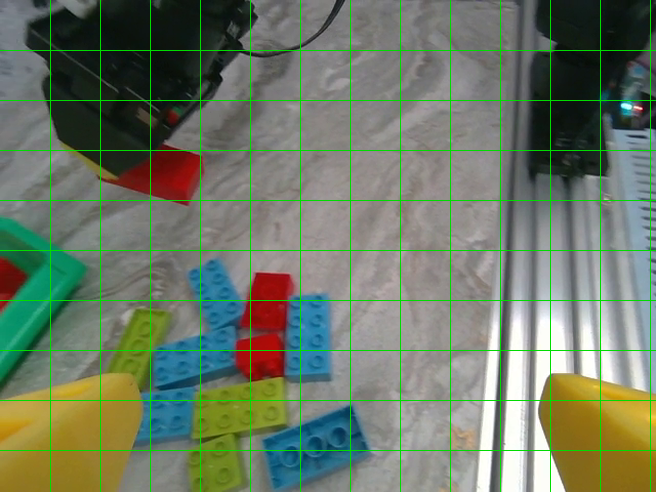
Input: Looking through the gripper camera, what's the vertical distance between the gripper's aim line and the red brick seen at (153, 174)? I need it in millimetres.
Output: 1 millimetre up.
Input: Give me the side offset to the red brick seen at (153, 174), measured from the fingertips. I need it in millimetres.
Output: 122 millimetres left.
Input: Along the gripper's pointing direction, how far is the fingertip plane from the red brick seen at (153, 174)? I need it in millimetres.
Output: 187 millimetres.
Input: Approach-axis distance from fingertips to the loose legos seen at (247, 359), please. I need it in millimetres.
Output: 150 millimetres.
